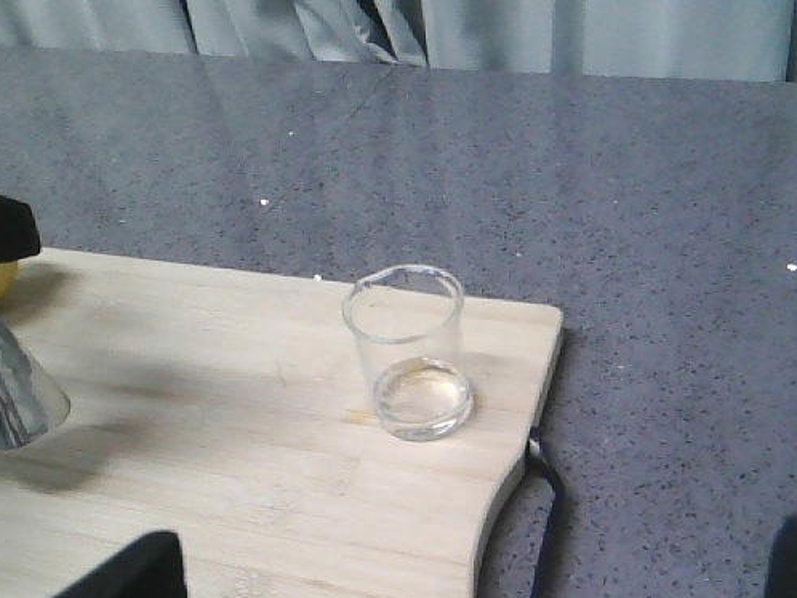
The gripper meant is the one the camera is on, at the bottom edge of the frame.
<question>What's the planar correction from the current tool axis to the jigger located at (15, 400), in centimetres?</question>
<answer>left by 17.9 / down by 4.8</answer>
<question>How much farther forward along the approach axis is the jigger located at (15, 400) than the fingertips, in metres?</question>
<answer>0.185</answer>
